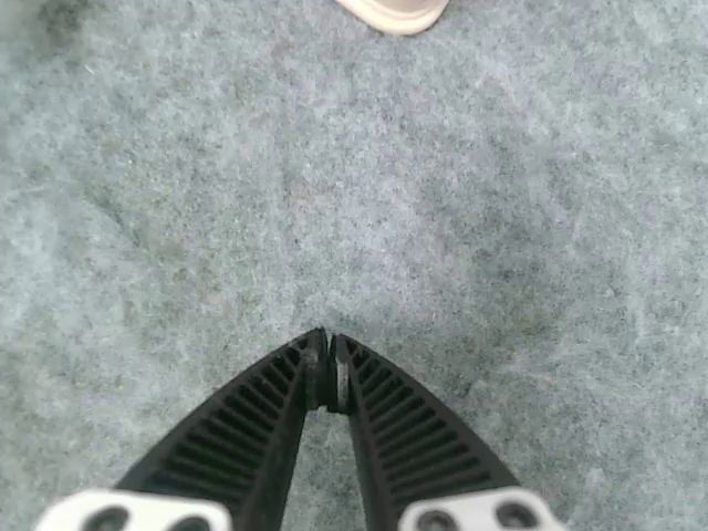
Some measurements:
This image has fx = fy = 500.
| the surface at [239, 145] distance from viewpoint (mm) | 150 |
| distance from camera to the surface at [365, 28] (mm) | 167 |
| depth at the surface at [355, 145] (mm) | 161 |
| the surface at [657, 459] range from camera (mm) | 172 |
